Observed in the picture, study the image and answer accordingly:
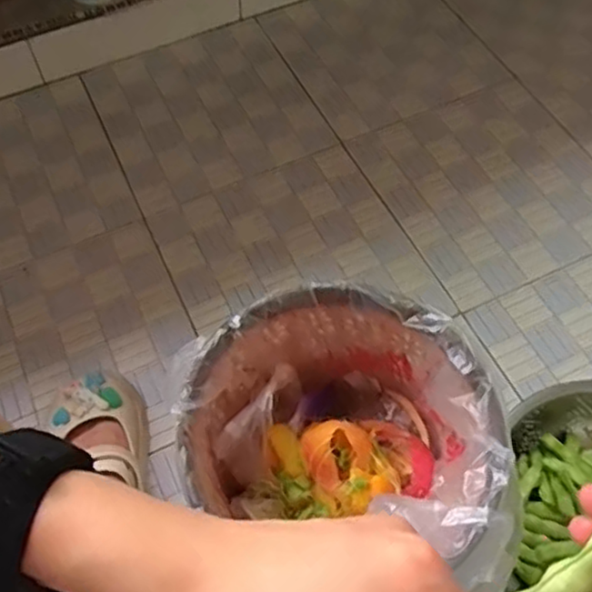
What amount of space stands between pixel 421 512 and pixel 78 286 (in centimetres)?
54.1

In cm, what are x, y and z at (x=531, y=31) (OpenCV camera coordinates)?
(38.9, -43.8, 109.1)

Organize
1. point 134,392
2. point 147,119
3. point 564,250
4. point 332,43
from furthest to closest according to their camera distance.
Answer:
1. point 332,43
2. point 147,119
3. point 564,250
4. point 134,392

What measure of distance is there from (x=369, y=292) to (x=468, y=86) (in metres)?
0.616

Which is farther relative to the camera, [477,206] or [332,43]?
[332,43]

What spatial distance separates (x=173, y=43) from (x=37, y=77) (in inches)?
8.26

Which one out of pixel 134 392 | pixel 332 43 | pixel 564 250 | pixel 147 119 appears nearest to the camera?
pixel 134 392

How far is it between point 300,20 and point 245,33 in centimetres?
9.5

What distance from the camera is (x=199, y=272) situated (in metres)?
0.824

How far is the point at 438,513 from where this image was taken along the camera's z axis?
44.5 cm

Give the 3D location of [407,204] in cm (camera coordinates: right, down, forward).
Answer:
(14.8, -12.3, 88.0)

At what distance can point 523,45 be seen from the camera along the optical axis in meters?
1.074

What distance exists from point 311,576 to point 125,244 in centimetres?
70.7

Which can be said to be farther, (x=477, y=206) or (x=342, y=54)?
(x=342, y=54)

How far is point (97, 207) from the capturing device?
34.65 inches

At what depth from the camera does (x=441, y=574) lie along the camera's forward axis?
20.3 cm

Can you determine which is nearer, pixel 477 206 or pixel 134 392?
pixel 134 392

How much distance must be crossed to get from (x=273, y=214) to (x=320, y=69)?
0.960 ft

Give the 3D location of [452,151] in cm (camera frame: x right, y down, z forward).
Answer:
(22.1, -20.6, 93.8)

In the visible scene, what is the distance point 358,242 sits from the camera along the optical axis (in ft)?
2.778

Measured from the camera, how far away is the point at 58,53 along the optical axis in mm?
917

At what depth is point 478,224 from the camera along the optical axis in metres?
0.867

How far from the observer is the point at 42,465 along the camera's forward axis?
7.85 inches
